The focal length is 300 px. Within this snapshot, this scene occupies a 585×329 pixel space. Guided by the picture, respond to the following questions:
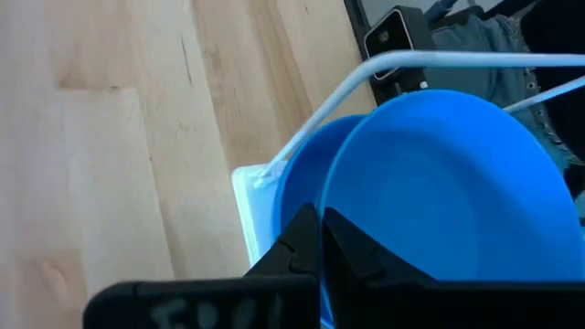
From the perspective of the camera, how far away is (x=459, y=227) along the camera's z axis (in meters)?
0.147

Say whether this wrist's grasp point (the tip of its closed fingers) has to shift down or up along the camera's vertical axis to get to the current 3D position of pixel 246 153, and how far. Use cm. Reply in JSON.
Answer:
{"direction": "up", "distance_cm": 2.8}

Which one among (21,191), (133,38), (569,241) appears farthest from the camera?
(133,38)

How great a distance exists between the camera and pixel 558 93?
0.439ft

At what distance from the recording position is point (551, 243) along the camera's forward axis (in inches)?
5.01

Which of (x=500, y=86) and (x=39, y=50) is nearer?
(x=39, y=50)

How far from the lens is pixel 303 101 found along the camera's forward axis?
0.769 feet

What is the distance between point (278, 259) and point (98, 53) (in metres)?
0.195

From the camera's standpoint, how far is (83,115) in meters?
0.176

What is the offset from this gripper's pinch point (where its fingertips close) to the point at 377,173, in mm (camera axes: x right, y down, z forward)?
(28, -16, 28)

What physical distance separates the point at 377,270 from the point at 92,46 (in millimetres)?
216

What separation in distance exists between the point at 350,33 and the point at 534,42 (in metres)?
0.480

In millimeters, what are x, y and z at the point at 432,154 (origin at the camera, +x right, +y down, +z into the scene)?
(68, -6, 145)

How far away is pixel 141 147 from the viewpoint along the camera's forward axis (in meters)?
0.184

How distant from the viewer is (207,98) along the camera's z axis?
0.207 metres

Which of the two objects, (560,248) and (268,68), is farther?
(268,68)

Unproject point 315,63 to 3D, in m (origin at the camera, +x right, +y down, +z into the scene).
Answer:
(0.017, -0.087, 0.247)

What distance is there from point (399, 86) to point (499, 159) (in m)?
0.123

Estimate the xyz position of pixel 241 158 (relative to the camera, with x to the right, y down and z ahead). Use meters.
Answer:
(-0.037, -0.006, 0.206)

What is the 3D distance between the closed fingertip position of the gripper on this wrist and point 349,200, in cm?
2.6

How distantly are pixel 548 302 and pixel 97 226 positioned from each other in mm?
195

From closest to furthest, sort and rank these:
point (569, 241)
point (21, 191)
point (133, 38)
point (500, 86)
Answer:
point (569, 241) → point (21, 191) → point (133, 38) → point (500, 86)

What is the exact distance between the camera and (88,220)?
0.166m

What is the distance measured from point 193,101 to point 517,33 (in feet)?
1.992

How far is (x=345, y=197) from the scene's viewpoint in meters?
0.130

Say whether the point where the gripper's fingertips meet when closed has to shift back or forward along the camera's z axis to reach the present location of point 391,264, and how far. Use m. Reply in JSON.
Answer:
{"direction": "back", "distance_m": 0.044}

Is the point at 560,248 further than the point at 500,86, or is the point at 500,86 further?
the point at 500,86
